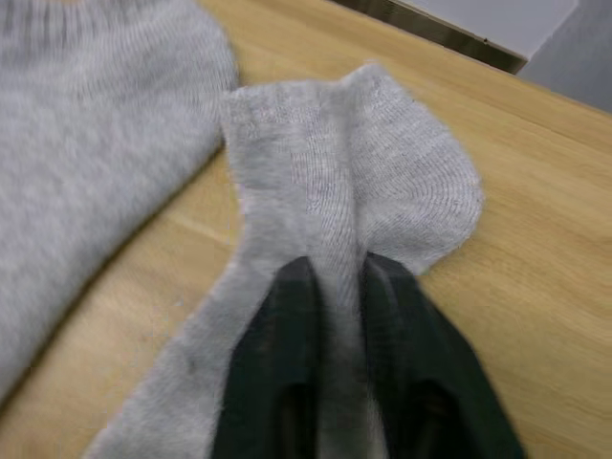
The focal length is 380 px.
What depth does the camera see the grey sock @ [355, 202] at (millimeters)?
approximately 110 millimeters
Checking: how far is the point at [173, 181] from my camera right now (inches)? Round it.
approximately 4 inches
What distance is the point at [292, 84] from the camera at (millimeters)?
approximately 111 millimeters
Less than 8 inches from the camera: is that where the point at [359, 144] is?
yes
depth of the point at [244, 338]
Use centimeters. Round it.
approximately 7 centimeters
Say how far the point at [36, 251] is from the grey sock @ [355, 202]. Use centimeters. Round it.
approximately 8 centimeters
